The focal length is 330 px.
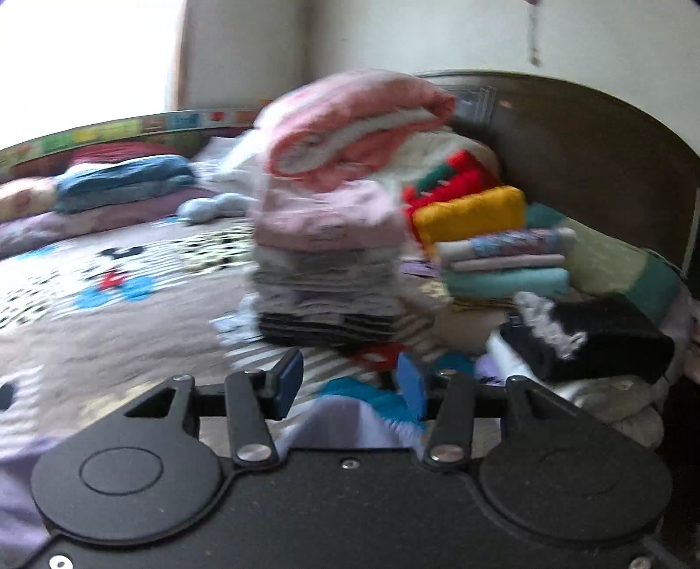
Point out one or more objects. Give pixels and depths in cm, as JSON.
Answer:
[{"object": "pink blanket", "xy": [355, 127], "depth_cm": 79.7}, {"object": "dark headboard", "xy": [591, 145], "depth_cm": 64.9}]

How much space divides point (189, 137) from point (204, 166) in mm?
352

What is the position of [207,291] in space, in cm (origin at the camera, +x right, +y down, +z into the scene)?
(-25.2, 1.7, 53.2)

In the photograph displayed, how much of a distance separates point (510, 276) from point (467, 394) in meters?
0.377

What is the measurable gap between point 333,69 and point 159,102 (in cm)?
93.7

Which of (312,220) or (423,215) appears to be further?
(423,215)

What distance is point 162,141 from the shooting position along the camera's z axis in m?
1.253

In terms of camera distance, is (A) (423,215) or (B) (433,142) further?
(B) (433,142)

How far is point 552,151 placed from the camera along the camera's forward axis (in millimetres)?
742

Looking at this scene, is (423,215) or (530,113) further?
(530,113)

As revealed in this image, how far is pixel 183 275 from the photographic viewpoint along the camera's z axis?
1.908 feet

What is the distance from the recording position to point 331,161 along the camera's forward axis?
825 millimetres

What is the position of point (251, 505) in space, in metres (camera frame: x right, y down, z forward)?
(-0.017, 0.039, 0.045)

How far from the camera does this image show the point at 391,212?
409mm

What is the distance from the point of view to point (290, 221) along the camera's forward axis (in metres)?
0.391

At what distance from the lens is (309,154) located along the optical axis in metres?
0.814

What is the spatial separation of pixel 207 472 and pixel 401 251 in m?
0.385

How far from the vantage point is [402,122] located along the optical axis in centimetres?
80.7
